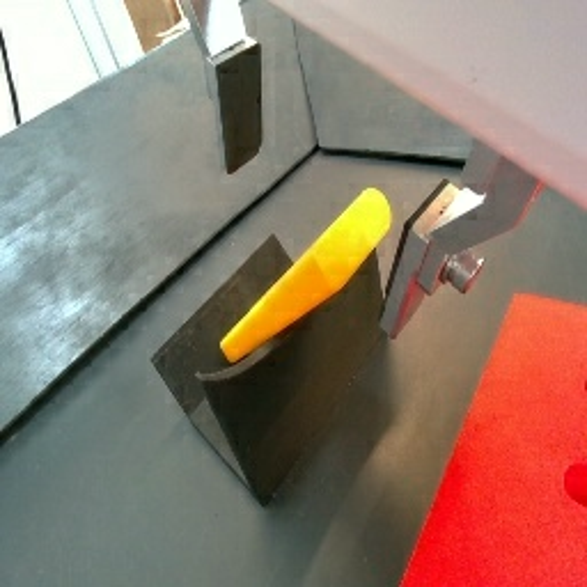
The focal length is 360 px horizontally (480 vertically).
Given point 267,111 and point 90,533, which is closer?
point 90,533

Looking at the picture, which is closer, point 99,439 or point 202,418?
point 202,418

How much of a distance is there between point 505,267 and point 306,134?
0.30 metres

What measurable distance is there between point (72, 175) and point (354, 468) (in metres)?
0.36

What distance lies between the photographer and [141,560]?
7.64 inches

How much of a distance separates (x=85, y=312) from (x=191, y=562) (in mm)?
230

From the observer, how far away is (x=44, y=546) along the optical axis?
0.722 ft

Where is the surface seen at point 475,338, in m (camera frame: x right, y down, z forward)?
(0.113, 0.019, 0.214)

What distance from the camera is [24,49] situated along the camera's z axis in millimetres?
449

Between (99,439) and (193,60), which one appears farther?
(193,60)

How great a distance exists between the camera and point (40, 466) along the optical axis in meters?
0.27

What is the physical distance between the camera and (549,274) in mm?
226

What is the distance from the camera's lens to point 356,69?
0.43 m

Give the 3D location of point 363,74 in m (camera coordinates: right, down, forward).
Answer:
(0.092, -0.198, 0.426)

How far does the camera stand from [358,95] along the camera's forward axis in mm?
429

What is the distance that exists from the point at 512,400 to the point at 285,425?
0.344 ft

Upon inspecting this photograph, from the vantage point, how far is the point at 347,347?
216 mm

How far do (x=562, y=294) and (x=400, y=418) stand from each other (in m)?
0.12

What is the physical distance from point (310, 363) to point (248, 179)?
0.28 m

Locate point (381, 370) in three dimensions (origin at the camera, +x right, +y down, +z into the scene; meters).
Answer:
(0.059, 0.034, 0.222)

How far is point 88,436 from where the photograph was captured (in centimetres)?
27.1

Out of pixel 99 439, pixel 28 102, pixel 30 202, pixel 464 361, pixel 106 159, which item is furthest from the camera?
pixel 28 102

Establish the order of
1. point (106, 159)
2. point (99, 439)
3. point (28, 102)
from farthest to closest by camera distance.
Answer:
point (28, 102) > point (106, 159) > point (99, 439)
